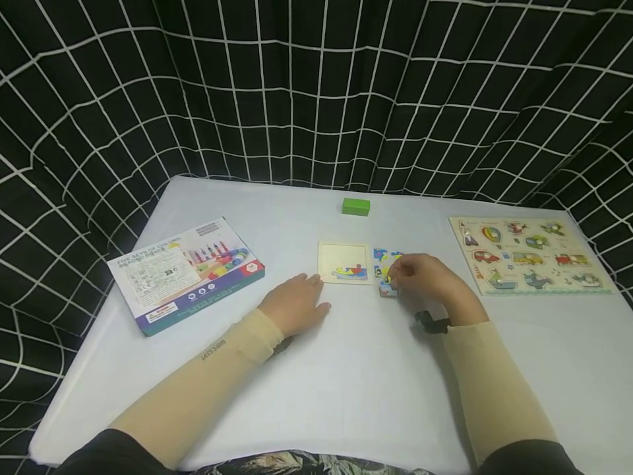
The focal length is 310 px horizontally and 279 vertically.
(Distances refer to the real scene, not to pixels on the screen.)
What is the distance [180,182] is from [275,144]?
249 millimetres

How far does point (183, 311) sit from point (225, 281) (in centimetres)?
8.5

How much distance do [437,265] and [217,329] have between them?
38.6cm

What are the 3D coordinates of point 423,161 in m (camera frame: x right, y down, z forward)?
(0.238, -0.188, 0.697)

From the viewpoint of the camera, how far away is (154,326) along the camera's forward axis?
1.647ft

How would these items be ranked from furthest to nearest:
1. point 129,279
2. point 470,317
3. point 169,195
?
1. point 169,195
2. point 129,279
3. point 470,317

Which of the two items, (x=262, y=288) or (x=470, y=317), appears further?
(x=262, y=288)

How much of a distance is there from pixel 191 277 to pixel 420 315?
15.64 inches

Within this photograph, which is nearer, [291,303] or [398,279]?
[291,303]

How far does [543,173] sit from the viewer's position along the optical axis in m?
0.693

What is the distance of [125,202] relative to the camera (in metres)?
0.674

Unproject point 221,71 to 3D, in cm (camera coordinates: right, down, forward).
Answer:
(-16.4, -32.0, 54.6)

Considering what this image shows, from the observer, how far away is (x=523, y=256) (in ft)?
2.228

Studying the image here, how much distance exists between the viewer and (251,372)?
0.419 meters

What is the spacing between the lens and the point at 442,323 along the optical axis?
0.481 m

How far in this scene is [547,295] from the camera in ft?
2.023

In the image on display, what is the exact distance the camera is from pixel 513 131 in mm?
636

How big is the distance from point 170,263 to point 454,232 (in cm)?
59.5

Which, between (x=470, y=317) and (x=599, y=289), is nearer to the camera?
(x=470, y=317)

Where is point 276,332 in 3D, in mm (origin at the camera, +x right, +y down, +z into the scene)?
(-55, 145, 430)

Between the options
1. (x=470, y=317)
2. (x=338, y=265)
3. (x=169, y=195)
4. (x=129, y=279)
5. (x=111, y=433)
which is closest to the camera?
(x=111, y=433)

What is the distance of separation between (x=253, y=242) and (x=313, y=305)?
0.704 feet

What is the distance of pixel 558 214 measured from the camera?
2.550ft
